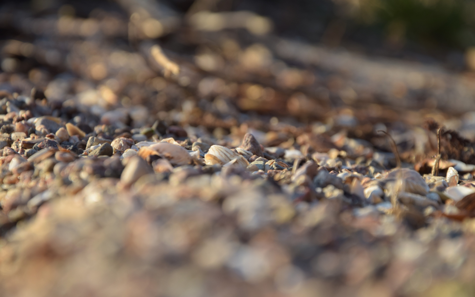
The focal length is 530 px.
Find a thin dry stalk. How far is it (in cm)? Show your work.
Position in the image: (437, 157)
Edges: (435, 176), (439, 128)
Span in pixels = √((439 − 435)² + (176 − 128)²) = 48 px
Actual span ≈ 2.6 cm
Distance = focal length × actual span / span in pixels = 530 × 2.6 / 48 = 28.7 cm
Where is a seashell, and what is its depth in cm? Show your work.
Position in the image: (167, 153)
Edges: (140, 148), (191, 157)
Span in pixels = √((191 − 140)² + (157 − 148)²) = 52 px
Actual span ≈ 2.5 cm
Distance = focal length × actual span / span in pixels = 530 × 2.5 / 52 = 25.5 cm
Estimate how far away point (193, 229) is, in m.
0.185
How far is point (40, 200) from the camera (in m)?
0.216
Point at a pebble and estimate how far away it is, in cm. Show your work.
Position in the image: (135, 170)
Edges: (120, 181), (146, 161)
Span in pixels = √((146 − 120)² + (181 − 161)²) = 33 px
Actual span ≈ 1.3 cm
Distance = focal length × actual span / span in pixels = 530 × 1.3 / 33 = 20.9 cm
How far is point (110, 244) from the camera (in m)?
0.183
